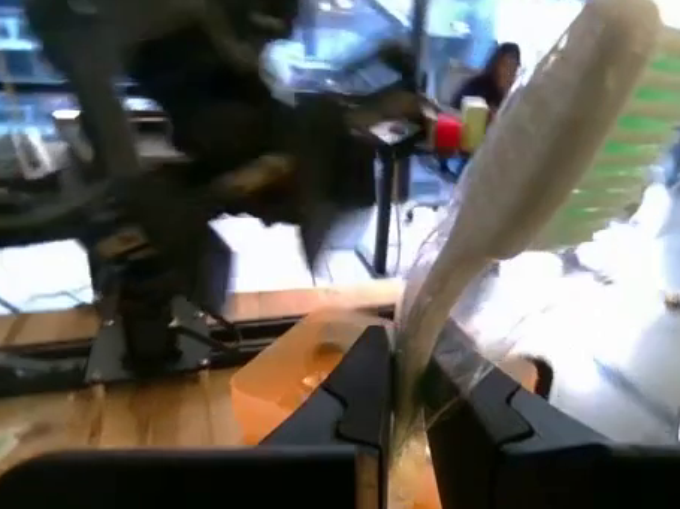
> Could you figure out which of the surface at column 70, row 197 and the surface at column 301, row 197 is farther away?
The surface at column 70, row 197
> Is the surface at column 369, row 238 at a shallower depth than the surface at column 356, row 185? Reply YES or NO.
NO
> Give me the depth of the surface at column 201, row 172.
0.241m
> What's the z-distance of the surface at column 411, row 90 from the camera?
0.233m
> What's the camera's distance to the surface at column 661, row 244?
3.488m
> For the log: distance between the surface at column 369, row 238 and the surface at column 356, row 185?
3.121m
